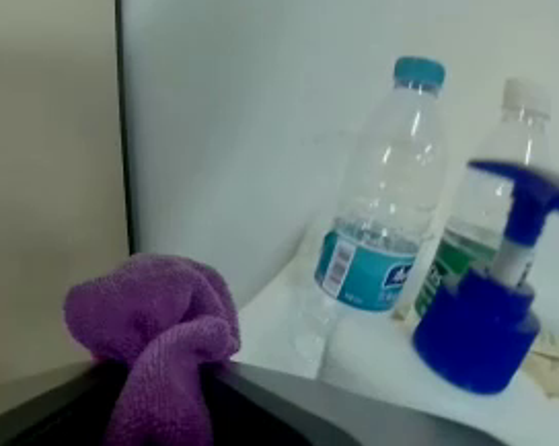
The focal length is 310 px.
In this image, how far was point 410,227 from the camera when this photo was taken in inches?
8.15

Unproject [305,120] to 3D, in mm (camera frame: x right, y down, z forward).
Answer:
(35, -126, 388)

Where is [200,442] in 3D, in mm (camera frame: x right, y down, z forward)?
(-18, 63, 77)

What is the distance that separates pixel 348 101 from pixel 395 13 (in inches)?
4.56

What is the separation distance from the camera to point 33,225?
13.51 inches

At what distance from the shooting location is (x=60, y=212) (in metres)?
0.380

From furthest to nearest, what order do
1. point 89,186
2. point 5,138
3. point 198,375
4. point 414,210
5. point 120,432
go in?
point 89,186 > point 5,138 > point 414,210 > point 198,375 > point 120,432

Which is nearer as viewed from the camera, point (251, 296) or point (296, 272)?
point (296, 272)

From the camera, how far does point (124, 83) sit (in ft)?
1.524

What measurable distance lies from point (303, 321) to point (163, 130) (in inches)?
14.45

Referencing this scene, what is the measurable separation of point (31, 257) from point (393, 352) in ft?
1.498

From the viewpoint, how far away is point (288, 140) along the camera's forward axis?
401 millimetres

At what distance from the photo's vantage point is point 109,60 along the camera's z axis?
1.395ft

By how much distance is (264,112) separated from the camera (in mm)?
403

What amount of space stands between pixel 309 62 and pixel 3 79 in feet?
1.329

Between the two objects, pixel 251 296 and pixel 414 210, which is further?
pixel 251 296

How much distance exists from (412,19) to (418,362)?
369mm

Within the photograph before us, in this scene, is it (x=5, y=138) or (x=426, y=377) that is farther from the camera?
(x=5, y=138)

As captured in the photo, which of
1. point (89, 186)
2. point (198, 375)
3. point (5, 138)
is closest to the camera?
point (198, 375)

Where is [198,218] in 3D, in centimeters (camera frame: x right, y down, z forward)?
(-12.4, -0.6, 47.2)

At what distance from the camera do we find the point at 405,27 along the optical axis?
12.79 inches

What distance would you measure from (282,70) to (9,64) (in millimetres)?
372

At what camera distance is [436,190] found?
20.7cm
